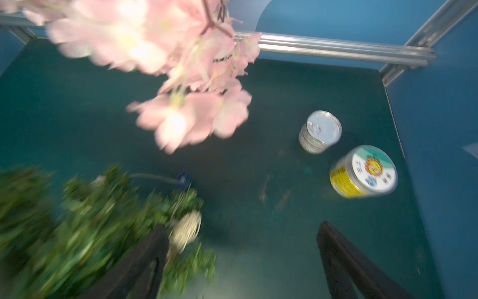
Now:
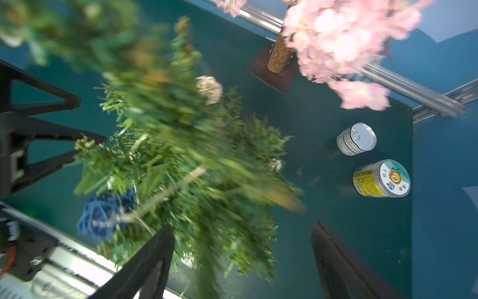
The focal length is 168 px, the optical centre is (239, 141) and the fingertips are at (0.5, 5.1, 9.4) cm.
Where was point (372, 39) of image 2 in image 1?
[151, 9]
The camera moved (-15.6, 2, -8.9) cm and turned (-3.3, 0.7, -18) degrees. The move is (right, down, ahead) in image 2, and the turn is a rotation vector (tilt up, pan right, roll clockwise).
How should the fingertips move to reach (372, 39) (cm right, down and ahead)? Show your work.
Match in image 1: (151, 9)
Lens distortion: small
Corrected for the turn = (151, 9) rotated by (3.3, -0.7, 18) degrees = (193, -31)
Parallax in x = 193 - 372 = -179 px
Pixels from centre = 193 - 239 = -46 px
Depth = (focal length * move right - pixels from centre * move ahead) / parallax = (168 * (-15.6) - (-46) * (-8.9)) / (-179) = (-2620.8 - 409.4) / (-179) = -3030.2 / (-179) = 16.9 cm
Right of the camera ~ 13.5 cm
Down from the camera ~ -9.6 cm
Offset = (right, down, depth) - fingertips = (13.5, -9.6, 16.9) - (0.5, 5.1, 9.4) = (13.0, -14.7, 7.5) cm
Between the fingers? no
